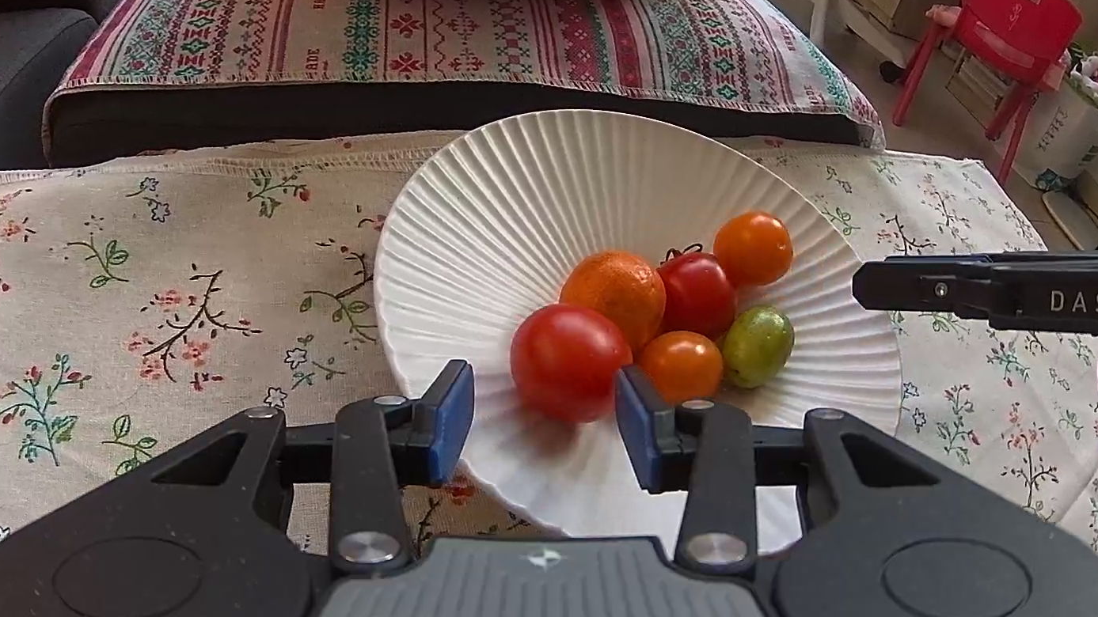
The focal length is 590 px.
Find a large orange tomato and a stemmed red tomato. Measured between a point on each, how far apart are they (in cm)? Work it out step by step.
Large orange tomato: at (754, 247), depth ≈ 24.0 cm
Stemmed red tomato: at (697, 293), depth ≈ 22.9 cm
Difference across the image ≈ 3.4 cm
Depth difference = 24.0 - 22.9 = 1.1 cm
Straight-line distance = √(difference across the image² + depth difference²) = √(3.4² + 1.1²) = 3.6 cm
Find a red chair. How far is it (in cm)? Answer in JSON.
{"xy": [1013, 24], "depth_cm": 94.4}
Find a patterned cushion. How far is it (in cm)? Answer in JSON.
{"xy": [435, 24], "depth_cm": 30.8}
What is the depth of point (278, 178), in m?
0.259
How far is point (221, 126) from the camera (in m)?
0.269
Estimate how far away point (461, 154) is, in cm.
24.3
